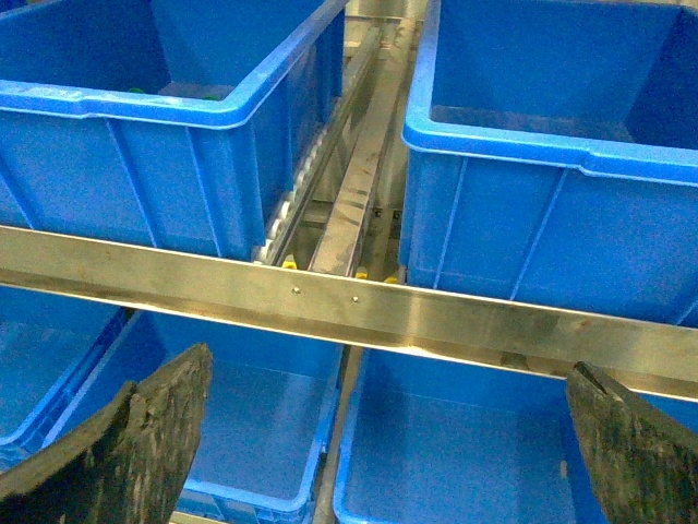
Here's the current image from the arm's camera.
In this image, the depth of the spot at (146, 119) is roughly 32 centimeters.
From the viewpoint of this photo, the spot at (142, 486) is 7 centimeters away.
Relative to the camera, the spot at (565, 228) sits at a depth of 32 centimeters.
